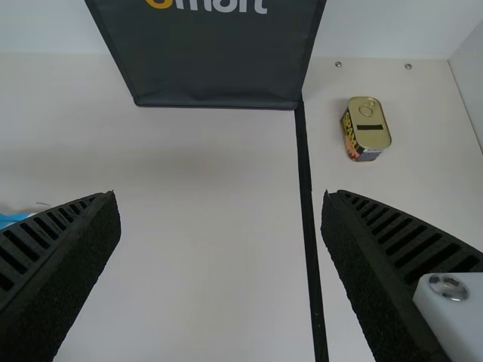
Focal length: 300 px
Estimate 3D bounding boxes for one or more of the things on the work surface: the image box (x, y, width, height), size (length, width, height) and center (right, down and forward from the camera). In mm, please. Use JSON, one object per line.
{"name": "gold tin can", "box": [340, 97, 52, 64], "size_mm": [102, 60, 46], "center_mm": [199, -81, 487]}

